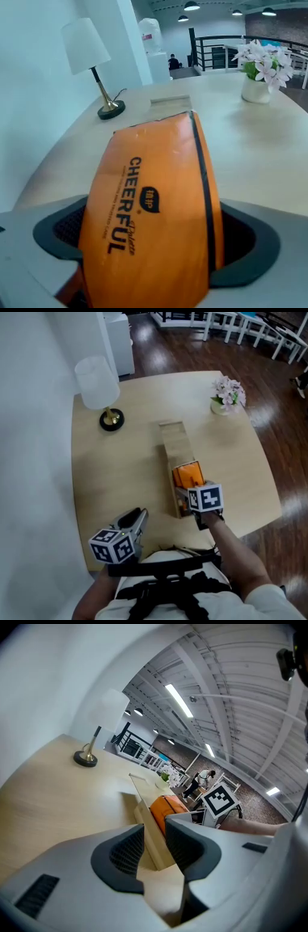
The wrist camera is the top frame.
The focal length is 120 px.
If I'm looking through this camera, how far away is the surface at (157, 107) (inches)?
11.5 in.
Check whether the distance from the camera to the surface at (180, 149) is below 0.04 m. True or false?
False.
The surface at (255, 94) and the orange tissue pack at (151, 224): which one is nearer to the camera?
The orange tissue pack at (151, 224).
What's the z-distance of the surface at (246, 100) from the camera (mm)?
348 mm.
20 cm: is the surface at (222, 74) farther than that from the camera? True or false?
True.
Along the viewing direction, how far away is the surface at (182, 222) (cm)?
6.7 cm.
